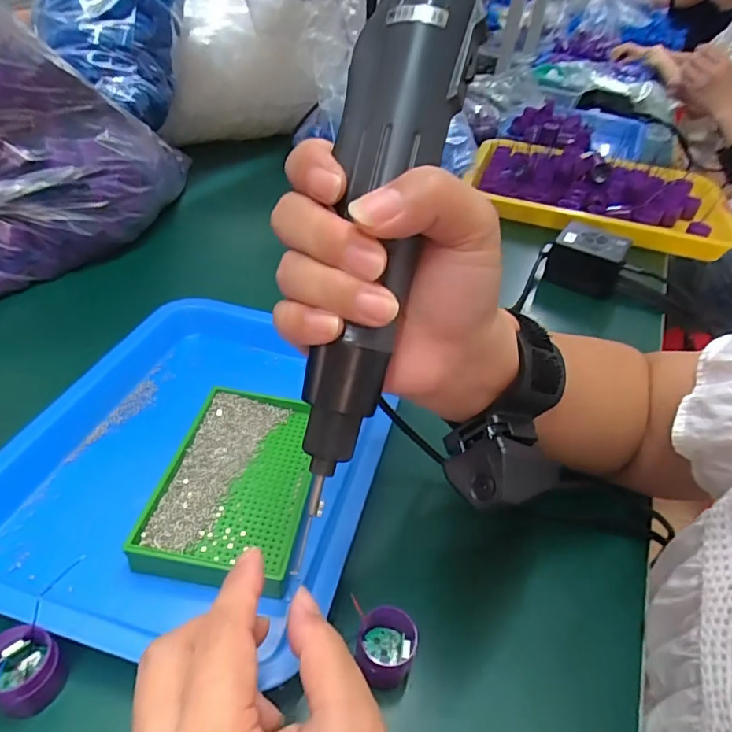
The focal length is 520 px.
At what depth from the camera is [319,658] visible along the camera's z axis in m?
0.189

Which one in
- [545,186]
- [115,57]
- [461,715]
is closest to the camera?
[461,715]

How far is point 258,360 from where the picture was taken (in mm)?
464

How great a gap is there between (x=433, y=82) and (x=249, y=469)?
252 mm

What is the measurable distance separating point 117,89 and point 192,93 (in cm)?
19.4

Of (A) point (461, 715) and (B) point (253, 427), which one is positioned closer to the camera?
(A) point (461, 715)

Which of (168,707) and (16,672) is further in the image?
(16,672)

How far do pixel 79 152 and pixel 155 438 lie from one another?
11.58 inches

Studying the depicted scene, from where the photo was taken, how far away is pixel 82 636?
246 millimetres

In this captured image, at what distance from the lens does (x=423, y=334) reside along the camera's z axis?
0.208 m

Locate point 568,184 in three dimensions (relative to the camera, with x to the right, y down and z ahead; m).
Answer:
(0.313, -0.281, 0.802)

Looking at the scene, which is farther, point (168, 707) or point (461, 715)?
point (461, 715)

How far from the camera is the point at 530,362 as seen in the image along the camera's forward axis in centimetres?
24.2

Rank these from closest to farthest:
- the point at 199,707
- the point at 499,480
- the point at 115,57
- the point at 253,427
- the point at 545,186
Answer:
the point at 199,707 → the point at 499,480 → the point at 253,427 → the point at 115,57 → the point at 545,186

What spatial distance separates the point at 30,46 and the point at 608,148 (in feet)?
3.742

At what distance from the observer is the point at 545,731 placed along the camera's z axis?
273 mm

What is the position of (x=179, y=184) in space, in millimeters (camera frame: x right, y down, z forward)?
(-248, -242, 690)

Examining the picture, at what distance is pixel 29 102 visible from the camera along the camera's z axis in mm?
470

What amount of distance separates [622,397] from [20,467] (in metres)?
0.373

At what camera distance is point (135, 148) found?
0.539 m

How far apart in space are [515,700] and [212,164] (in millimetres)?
821

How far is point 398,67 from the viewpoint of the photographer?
0.190 meters

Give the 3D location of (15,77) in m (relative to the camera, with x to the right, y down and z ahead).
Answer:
(-0.319, -0.262, 0.472)
